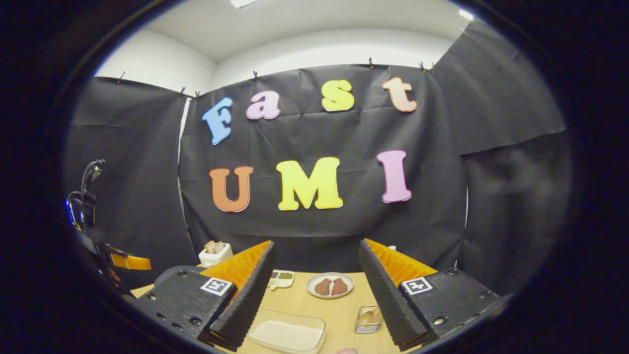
Give me the range from the camera to the plate seen at (x=330, y=285). Measure in millimetres.
=> approximately 587 millimeters
I want to know how far point (x=408, y=255) is from point (x=341, y=132). Measure in millimetres.
=> approximately 891 millimeters
From where this photo was taken, how far away is point (x=364, y=229)? Measure in millimetres.
=> approximately 843 millimeters
